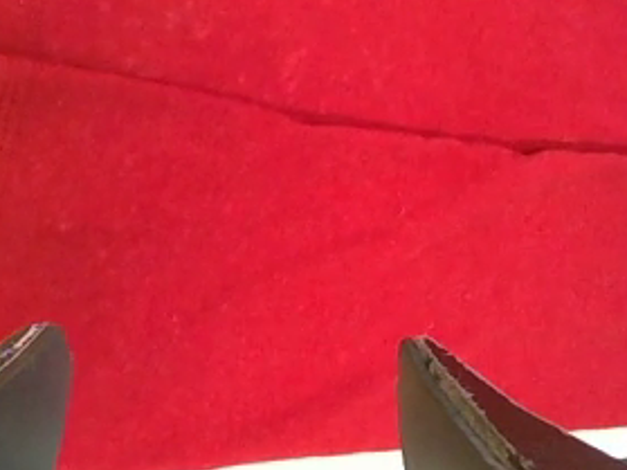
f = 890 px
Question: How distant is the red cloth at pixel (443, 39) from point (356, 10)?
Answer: The distance is about 1.5 in.

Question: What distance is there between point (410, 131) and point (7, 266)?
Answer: ~5.9 in

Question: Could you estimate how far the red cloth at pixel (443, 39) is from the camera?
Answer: Approximately 12.6 in.

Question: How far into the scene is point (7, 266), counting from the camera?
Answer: Around 10.3 in.

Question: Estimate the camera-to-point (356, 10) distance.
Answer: Point (356, 10) sits about 11.7 in away.

